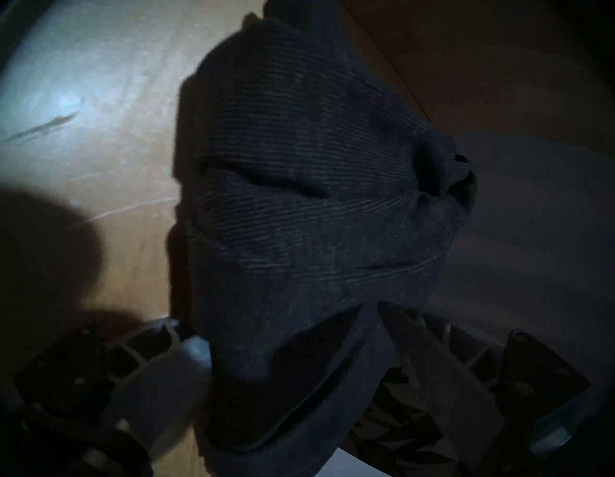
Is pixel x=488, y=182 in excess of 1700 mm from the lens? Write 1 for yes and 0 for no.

0

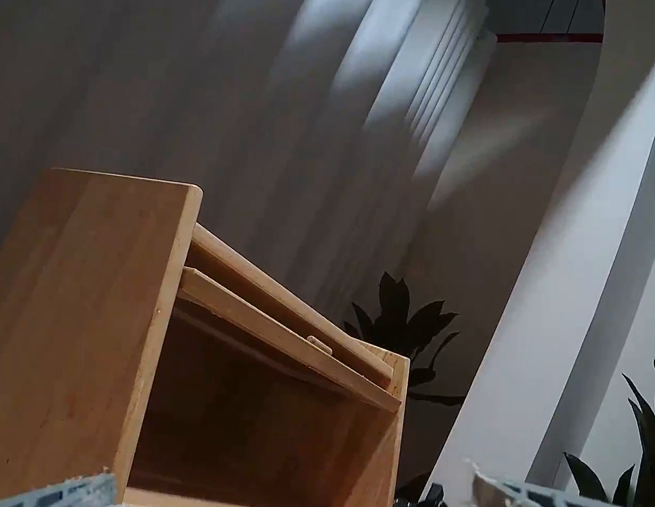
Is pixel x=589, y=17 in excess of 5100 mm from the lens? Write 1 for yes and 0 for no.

0

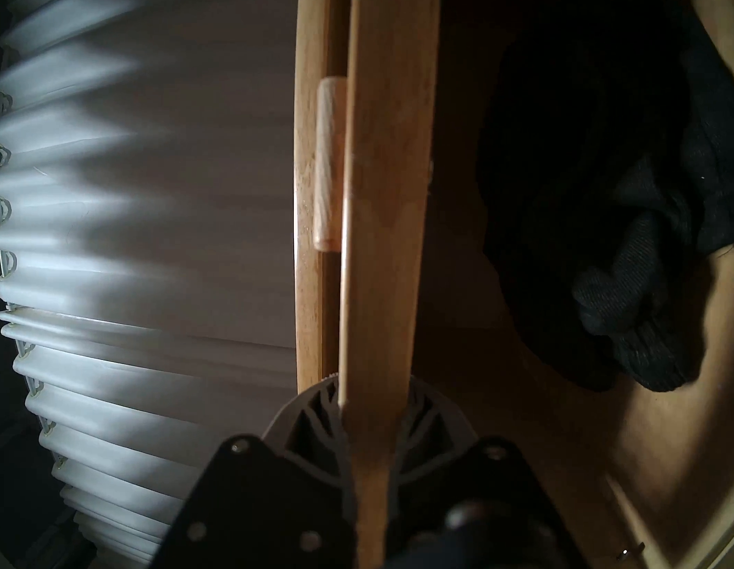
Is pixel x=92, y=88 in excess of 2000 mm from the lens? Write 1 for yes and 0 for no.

0

